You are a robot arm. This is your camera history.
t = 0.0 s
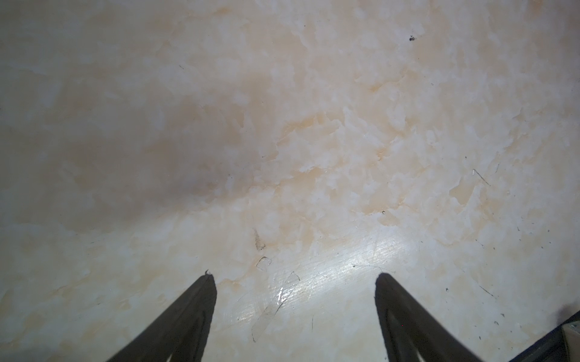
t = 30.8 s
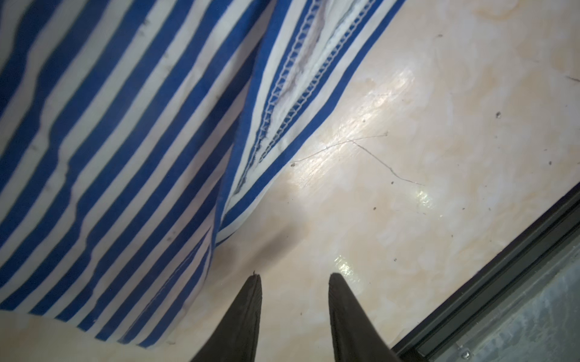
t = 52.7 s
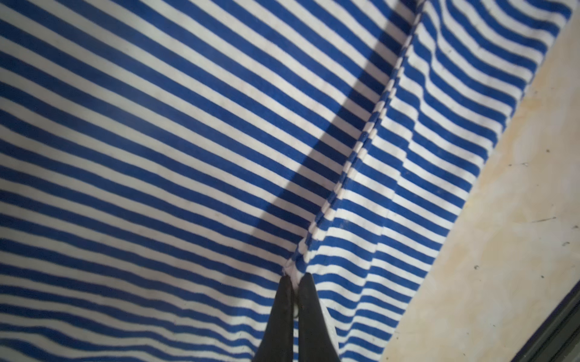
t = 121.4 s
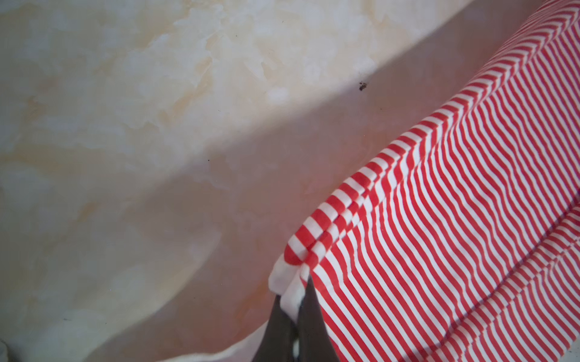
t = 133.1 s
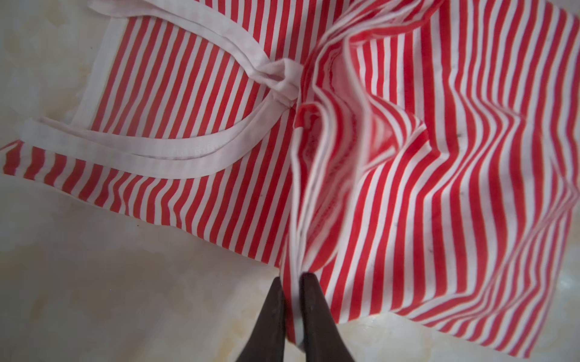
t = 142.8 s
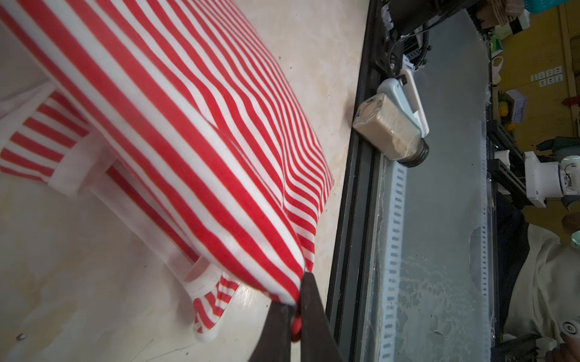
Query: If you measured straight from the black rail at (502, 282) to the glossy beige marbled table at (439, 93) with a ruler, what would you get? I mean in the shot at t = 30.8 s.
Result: approx. 19.6 cm
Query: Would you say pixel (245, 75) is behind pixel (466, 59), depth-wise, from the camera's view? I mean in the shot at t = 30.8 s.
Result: no
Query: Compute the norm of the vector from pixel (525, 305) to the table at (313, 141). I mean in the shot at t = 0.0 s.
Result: approx. 35.9 cm
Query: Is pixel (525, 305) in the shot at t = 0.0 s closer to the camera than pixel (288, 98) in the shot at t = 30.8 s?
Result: no
